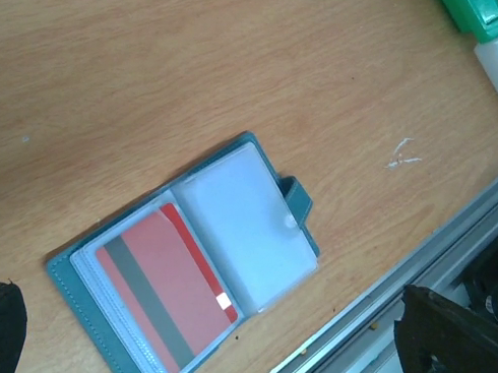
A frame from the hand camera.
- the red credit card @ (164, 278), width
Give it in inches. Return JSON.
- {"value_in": 2.1}
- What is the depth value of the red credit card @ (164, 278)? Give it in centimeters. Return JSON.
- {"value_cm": 23.0}
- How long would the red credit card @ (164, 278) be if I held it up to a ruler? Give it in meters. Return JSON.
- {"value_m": 0.084}
